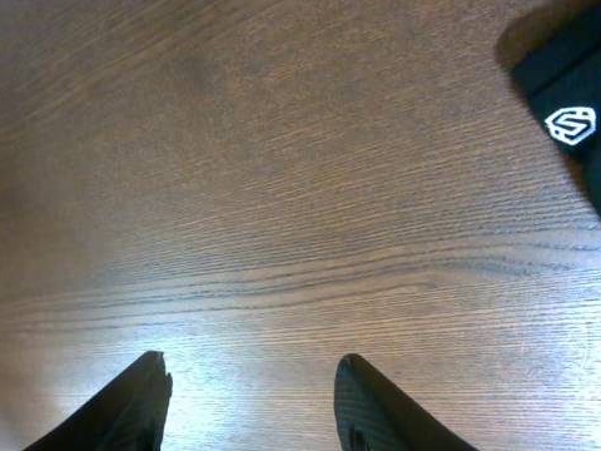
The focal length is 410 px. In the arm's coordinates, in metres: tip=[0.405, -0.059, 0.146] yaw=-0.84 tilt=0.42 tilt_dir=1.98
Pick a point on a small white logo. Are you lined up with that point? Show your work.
Small white logo: at (572, 120)
Spot straight below the gripper: (356, 213)
Error right in the image ≈ 0.087 m
Error up in the image ≈ 0.054 m
Image right, in the arm's axes = (cos(yaw), sin(yaw)) = (cos(-0.84), sin(-0.84)) = (0.667, -0.745)
Image up, in the arm's axes = (-sin(yaw), cos(yaw)) = (0.745, 0.667)
Move = error right × image right + error up × image up = 0.087 × (0.667, -0.745) + 0.054 × (0.745, 0.667) = (0.098, -0.029) m
Target = tip + move = (0.405, -0.059) + (0.098, -0.029) = (0.503, -0.088) m
Length of the move = √(0.098² + (-0.029)²) = 0.102 m
Lined up (within 0.02 m)? 0.102 ≥ 0.02, so no
